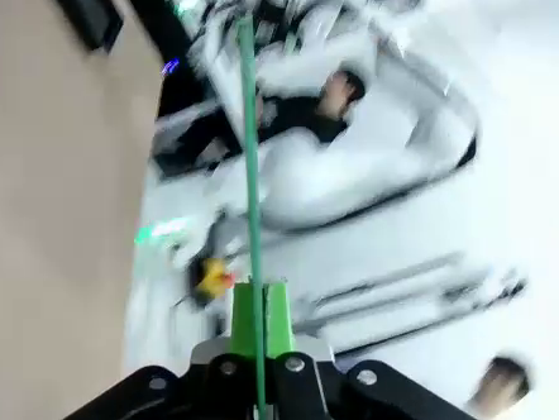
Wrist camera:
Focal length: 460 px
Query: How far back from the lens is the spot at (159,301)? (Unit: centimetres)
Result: 94.4 cm.
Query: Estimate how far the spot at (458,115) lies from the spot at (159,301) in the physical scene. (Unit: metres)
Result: 0.739 m.
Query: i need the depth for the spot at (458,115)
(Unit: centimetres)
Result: 88.5 cm.
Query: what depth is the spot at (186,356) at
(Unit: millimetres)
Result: 989 mm.
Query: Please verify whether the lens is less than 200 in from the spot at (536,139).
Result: Yes.
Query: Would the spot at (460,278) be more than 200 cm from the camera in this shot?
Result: Yes.
